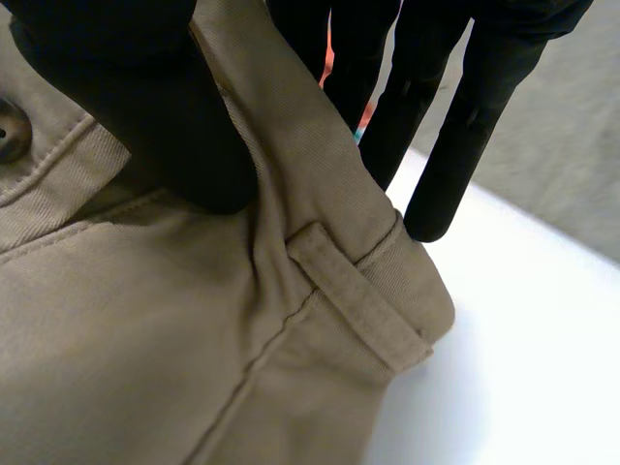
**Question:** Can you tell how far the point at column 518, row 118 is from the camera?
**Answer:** About 487 mm.

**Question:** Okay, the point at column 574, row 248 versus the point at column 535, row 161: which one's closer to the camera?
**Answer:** The point at column 574, row 248.

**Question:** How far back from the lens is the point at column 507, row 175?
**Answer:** About 500 mm.

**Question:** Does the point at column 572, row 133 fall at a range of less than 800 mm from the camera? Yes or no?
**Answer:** Yes.

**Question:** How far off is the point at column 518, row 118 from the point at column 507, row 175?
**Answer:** About 74 mm.

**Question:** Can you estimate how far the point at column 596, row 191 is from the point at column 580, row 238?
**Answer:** About 56 mm.

